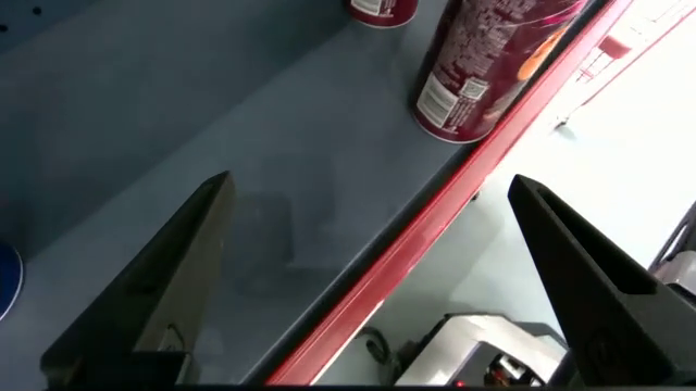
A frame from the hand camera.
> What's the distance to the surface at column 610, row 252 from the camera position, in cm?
Approximately 9.0 cm.
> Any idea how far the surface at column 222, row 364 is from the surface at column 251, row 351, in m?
Approximately 0.016 m.
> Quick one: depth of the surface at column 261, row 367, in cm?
Approximately 19.0 cm.
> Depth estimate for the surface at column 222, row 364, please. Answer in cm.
Approximately 18.8 cm.
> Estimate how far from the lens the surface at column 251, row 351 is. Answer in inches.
Approximately 7.5 in.
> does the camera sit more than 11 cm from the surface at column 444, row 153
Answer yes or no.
Yes.
